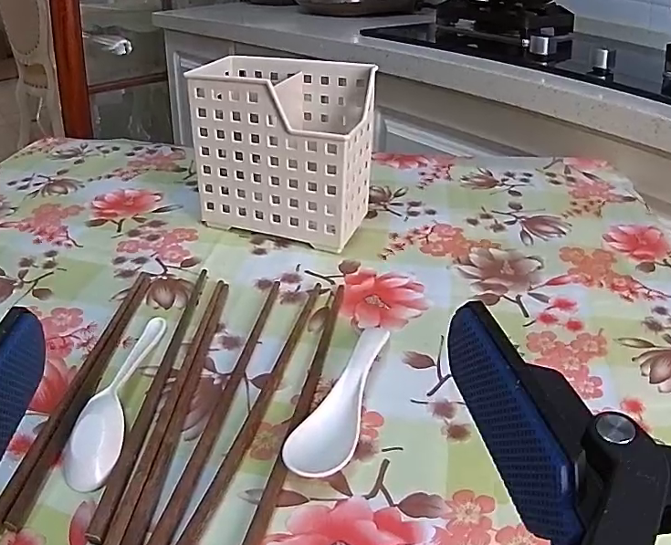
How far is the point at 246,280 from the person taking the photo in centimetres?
45.0

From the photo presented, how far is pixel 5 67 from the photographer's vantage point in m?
4.358

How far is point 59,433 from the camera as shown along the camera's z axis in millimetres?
297

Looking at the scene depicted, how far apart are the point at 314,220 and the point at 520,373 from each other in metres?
0.385

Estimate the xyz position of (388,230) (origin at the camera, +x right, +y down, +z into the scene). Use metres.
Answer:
(0.050, -0.038, 0.528)

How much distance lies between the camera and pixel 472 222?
54.1 centimetres

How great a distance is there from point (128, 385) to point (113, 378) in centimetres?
1.2

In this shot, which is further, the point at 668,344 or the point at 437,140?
the point at 437,140

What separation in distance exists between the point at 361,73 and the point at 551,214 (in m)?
0.251

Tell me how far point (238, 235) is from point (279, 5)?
1.183 metres

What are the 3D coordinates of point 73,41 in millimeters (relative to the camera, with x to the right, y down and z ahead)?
(-739, -643, 1377)

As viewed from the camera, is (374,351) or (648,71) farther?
(648,71)

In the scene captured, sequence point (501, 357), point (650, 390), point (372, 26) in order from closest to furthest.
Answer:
point (501, 357) < point (650, 390) < point (372, 26)

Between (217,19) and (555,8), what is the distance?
0.789 m

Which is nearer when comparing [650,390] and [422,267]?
[650,390]

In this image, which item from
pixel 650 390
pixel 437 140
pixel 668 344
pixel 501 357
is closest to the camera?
pixel 501 357

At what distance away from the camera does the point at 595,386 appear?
0.347 meters

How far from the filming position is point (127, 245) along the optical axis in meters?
0.491

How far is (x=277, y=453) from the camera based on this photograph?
0.999ft

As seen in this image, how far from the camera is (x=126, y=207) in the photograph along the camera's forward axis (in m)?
0.555

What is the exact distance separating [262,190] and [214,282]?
92 mm

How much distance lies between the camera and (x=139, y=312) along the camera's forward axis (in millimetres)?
406

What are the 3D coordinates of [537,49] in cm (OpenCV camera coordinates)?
(31.2, -31.5, 76.0)
